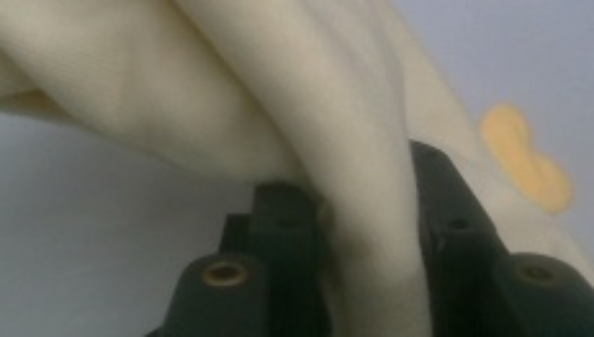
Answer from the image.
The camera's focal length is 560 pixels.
Operator: The point at (32, 183) is further than the fabric located at (176, 37) by how much, in cm? No need to be exact.
Robot: approximately 5 centimetres
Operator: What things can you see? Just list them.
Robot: Cream cloth, black gripper fingers, yellow-orange shape, pale surface
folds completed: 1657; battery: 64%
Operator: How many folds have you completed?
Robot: I have completed 1657 folds.
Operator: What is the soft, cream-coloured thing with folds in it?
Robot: A piece of cloth
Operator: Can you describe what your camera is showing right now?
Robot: A piece of cream-coloured cloth hangs down between my two black gripper fingers. Behind it is a plain pale grey-blue surface, and a rounded yellow-orange shape shows on the right. The picture is a bit blurry.
